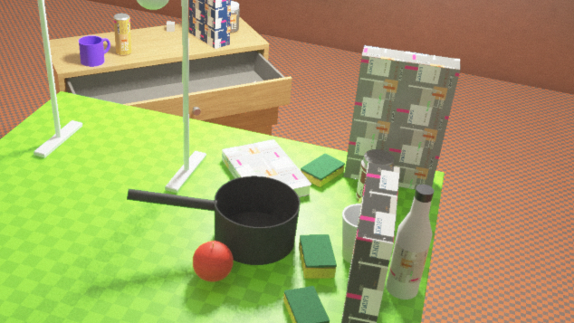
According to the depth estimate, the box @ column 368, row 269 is 3.2 feet from the camera.
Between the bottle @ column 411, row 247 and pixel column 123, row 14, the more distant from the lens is pixel column 123, row 14.
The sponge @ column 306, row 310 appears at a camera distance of 3.9 feet.
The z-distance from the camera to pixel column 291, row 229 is 4.2 feet.
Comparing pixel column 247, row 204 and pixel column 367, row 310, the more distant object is pixel column 247, row 204.
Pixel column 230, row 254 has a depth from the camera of 4.1 feet.
